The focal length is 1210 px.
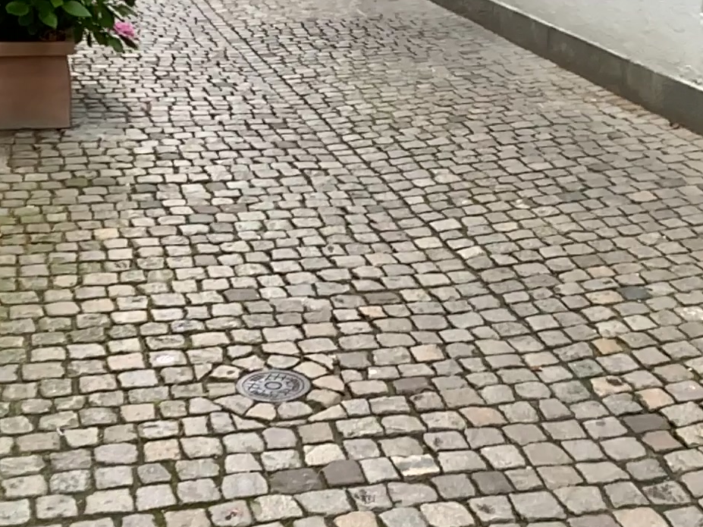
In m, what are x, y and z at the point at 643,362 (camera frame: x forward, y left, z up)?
(3.26, -0.78, -0.27)

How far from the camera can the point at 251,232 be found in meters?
4.16

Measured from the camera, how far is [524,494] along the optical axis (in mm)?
2679

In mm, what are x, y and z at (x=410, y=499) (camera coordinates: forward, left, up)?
(2638, -126, -506)

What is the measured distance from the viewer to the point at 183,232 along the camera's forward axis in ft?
13.6

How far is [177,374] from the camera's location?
3.15 m

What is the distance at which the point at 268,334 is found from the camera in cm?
340

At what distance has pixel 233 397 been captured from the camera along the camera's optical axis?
305 cm

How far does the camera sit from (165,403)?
300cm

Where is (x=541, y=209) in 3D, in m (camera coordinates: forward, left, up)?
(4.39, -0.69, 0.20)

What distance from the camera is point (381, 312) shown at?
3573 mm

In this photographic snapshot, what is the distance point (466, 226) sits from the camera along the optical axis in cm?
424
